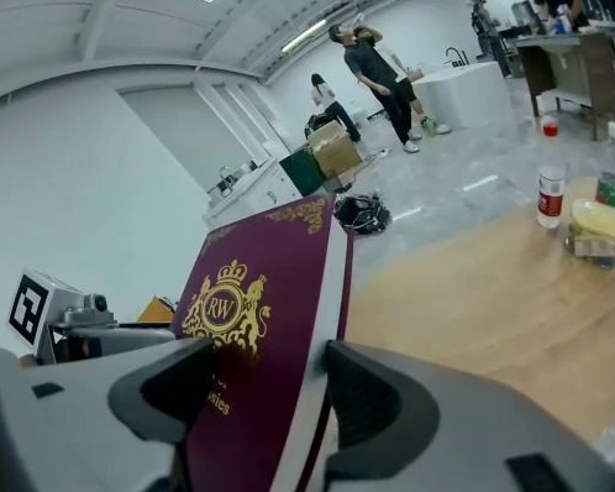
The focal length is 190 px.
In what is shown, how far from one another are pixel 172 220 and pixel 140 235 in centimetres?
29.1

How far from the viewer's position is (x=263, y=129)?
3311mm

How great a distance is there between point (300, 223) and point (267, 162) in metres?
1.94

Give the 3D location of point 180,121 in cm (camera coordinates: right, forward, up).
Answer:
(-154.4, 178.9, 162.7)

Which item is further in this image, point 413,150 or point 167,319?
point 413,150

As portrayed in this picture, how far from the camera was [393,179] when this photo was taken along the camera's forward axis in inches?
68.76

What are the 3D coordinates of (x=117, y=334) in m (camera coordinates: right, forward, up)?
(-0.131, 0.082, -0.063)

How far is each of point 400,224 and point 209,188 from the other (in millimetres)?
1890

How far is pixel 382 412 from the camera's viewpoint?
48 mm

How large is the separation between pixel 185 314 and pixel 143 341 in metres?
0.04

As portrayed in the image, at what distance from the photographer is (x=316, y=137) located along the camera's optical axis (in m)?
2.68

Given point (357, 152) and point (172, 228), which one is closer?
point (172, 228)

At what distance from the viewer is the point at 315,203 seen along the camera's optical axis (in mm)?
110

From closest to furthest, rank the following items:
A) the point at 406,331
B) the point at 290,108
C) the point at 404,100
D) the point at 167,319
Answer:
the point at 406,331 → the point at 167,319 → the point at 404,100 → the point at 290,108

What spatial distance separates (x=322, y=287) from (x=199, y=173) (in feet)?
7.46

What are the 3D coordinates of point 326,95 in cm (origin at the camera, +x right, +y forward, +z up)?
(47.7, 315.1, 292.5)

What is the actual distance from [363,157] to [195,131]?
2.36 m

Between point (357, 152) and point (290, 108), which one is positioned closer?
point (357, 152)

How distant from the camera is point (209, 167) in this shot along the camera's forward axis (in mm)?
1977

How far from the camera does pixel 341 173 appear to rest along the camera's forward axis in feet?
8.71

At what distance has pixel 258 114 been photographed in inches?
127.66

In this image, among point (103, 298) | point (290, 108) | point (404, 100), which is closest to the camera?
point (103, 298)

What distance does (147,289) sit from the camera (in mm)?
915
